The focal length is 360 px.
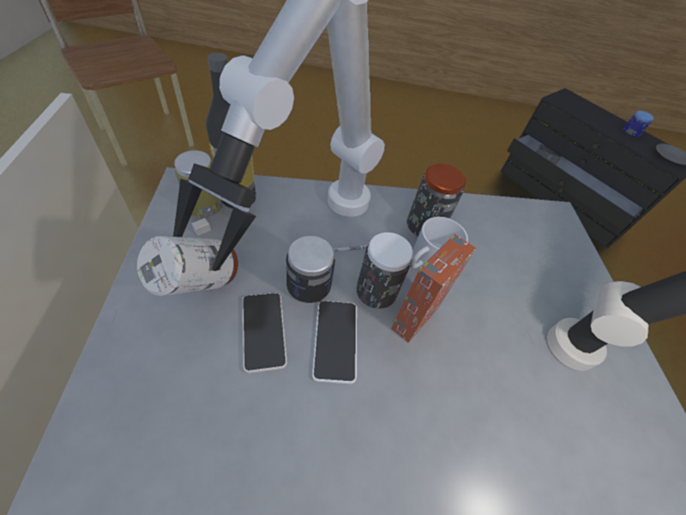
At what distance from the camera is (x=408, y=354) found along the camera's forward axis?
2.061ft

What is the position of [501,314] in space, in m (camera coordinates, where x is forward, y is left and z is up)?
(0.701, -0.305, -0.110)

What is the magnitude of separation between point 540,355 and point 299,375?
0.43 meters

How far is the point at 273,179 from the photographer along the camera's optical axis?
860 millimetres

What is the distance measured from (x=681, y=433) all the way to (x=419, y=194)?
1.949ft

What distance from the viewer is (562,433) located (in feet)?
1.89

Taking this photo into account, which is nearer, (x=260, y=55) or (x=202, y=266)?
(x=260, y=55)

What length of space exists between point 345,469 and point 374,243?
33.7 cm

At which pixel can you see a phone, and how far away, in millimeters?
(335, 342), 618 millimeters

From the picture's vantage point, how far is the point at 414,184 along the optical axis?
2193 mm

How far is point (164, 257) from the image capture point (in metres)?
0.51

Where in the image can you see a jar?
[436,196]

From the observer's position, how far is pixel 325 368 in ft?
1.93

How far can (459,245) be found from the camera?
1.783 feet

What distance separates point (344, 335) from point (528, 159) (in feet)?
6.25

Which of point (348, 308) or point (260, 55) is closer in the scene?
point (260, 55)

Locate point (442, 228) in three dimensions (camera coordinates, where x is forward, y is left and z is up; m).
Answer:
(0.756, -0.206, 0.060)

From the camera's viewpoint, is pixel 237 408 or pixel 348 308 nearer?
pixel 237 408

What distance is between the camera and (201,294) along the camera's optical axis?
2.145ft
